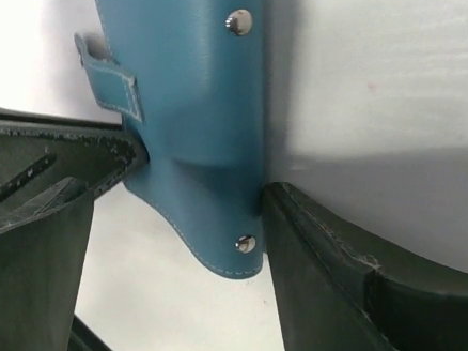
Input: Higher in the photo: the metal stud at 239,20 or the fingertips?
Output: the metal stud at 239,20
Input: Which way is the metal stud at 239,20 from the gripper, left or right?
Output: right
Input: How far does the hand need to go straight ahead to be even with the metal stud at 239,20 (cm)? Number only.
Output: 2.1
